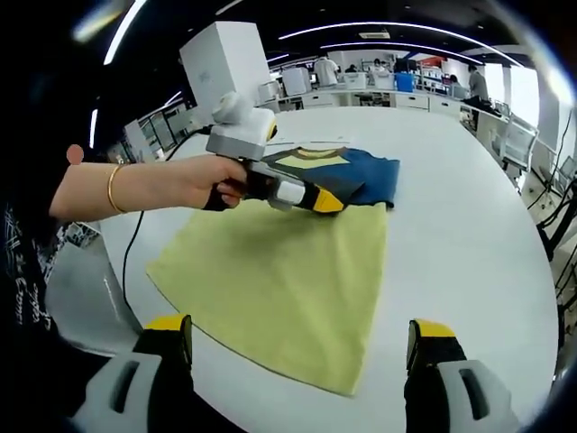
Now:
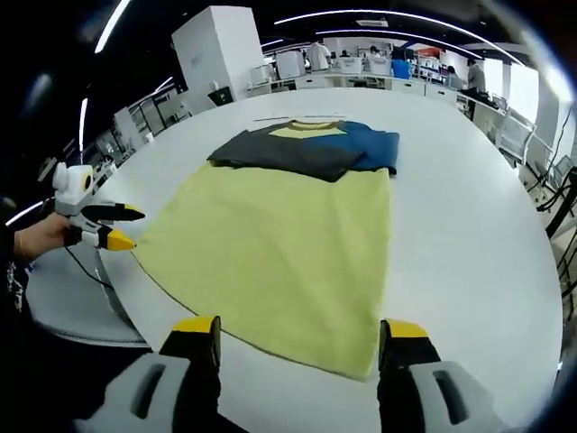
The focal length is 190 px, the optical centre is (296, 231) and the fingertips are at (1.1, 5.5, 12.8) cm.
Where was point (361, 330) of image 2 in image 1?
[352, 353]
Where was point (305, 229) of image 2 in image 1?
[305, 263]
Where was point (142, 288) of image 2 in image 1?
[157, 307]
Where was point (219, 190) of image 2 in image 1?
[228, 222]
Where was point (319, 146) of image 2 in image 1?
[322, 177]
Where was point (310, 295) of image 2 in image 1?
[308, 322]
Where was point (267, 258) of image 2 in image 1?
[271, 288]
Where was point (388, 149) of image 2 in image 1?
[387, 179]
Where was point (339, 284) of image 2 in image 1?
[334, 311]
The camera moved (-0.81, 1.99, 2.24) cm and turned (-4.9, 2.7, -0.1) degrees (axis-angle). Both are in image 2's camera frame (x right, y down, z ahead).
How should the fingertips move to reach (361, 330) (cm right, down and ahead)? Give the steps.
Match in image 1: (352, 353)
Lens distortion: large, but it has little effect on this depth
Without the rotation = (352, 353) rotated by (4.9, -2.7, 0.1) degrees = (340, 330)
Parallax in x = 340 - 361 = -21 px
Pixels from centre = 340 - 296 = 44 px
Depth = (focal length * move right - pixels from centre * move ahead) / parallax = (190 * (-0.81) - 44 * 2.24) / (-21) = (-153.9 - 98.56) / (-21) = -252.46 / (-21) = 12.0 cm
Right of the camera ≈ 4.7 cm
Down from the camera ≈ 7.3 cm
Offset = (right, down, depth) - fingertips = (4.7, 7.3, 12.0) - (1.1, 5.5, 12.8) = (3.6, 1.8, -0.8) cm
Is that point where the fingertips would close? maybe
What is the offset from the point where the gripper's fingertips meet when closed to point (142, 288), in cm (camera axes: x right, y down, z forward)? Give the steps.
Match in image 1: (157, 307)
Lens distortion: too large to triangulate
Depth ≈ 17.5 cm
Right of the camera ≈ -19.6 cm
Down from the camera ≈ 7.2 cm
Offset = (right, down, depth) - fingertips = (-19.6, 7.2, 17.5) - (1.1, 5.5, 12.8) = (-20.7, 1.7, 4.7) cm
Is that point where the fingertips would close? no
